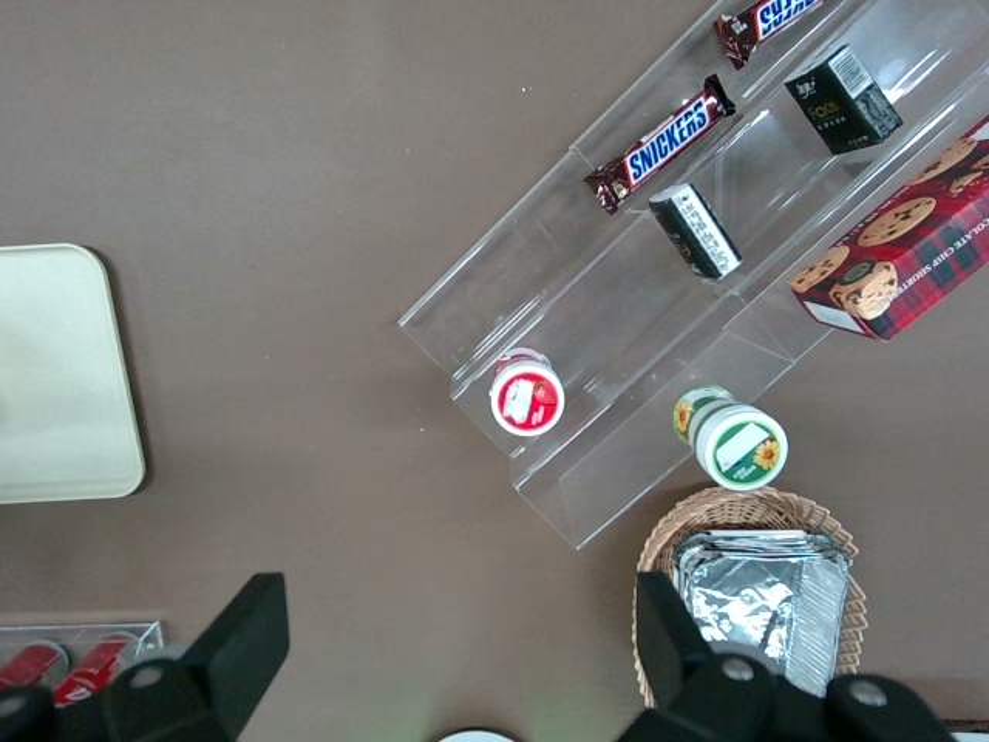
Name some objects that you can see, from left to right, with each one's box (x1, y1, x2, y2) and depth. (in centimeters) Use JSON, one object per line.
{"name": "clear plastic tiered shelf", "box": [400, 0, 989, 547], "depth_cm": 60.2}
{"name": "clear plastic bin", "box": [400, 0, 864, 376], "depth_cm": 57.9}
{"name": "white and red cup", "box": [490, 348, 566, 437], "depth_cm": 41.2}
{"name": "chocolate bar", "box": [584, 76, 736, 213], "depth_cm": 49.0}
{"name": "round wicker basket", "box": [632, 487, 867, 708], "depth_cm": 61.9}
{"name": "chocolate bar", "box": [649, 184, 742, 280], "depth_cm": 40.7}
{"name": "white tub with sunflower", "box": [674, 386, 788, 492], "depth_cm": 37.7}
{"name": "silver foil package", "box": [675, 530, 851, 697], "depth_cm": 58.7}

